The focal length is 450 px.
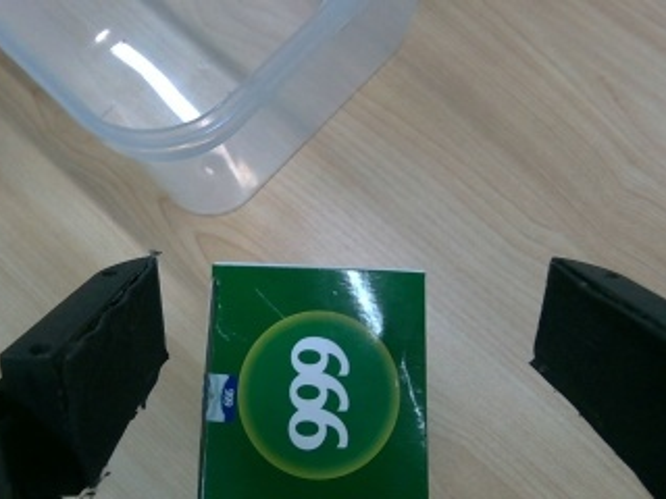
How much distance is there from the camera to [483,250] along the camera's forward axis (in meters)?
0.244

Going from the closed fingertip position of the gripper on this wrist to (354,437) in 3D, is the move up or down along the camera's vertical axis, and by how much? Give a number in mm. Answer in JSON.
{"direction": "down", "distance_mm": 52}

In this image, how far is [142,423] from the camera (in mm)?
212

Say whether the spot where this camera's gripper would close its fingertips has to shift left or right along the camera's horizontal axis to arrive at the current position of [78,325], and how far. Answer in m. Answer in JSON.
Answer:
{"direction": "left", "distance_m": 0.041}

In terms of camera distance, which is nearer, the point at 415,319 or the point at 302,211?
the point at 415,319

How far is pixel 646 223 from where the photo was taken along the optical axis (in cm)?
25.5

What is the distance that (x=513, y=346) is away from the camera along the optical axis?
0.773ft

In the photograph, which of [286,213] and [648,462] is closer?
[648,462]

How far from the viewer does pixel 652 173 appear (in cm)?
26.2

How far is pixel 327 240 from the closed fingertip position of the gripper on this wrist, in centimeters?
12.6

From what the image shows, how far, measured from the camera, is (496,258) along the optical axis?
0.800ft

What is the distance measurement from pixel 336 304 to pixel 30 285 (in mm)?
168

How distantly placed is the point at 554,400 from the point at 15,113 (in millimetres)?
323

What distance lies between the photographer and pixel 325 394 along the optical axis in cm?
14.8

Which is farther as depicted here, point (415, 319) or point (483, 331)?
point (483, 331)

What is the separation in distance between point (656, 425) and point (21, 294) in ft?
0.834

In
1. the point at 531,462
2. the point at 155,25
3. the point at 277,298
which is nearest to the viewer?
the point at 277,298

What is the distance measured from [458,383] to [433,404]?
16 millimetres

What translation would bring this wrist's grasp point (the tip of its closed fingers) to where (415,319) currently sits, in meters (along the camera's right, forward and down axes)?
(0.025, 0.044, 0.015)

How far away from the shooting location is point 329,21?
149mm

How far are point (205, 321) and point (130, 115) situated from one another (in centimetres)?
12.1

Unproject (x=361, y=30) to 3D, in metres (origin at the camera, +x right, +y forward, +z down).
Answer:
(0.015, 0.239, -0.116)

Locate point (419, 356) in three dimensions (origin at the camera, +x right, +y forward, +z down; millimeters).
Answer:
(29, 154, 36)

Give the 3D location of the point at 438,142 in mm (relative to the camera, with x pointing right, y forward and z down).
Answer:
(58, 254, -60)

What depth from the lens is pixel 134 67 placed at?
0.814 feet

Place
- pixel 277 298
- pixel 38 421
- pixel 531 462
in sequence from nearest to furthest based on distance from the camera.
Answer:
pixel 38 421 < pixel 277 298 < pixel 531 462
